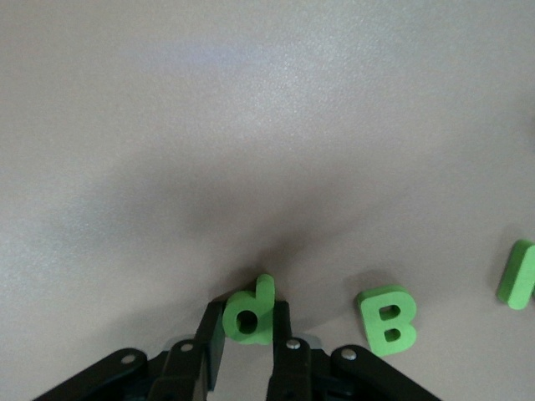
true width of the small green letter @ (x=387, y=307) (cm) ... 2.4
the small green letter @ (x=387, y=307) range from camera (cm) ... 15.4
